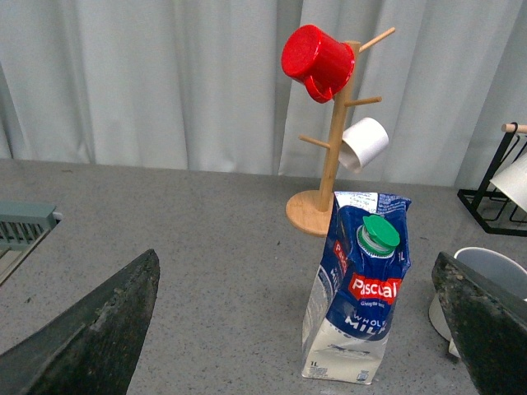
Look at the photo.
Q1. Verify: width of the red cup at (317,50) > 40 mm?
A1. Yes.

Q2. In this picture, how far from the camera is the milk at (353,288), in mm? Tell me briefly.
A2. 251 mm, roughly.

